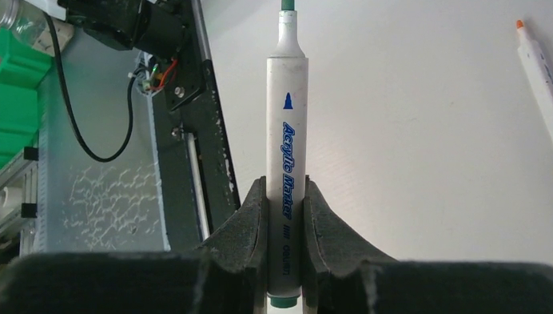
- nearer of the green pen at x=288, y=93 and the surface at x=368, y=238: green pen at x=288, y=93
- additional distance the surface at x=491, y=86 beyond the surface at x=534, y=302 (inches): 8.5
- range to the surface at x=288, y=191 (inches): 4.4
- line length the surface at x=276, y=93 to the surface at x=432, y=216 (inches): 8.1
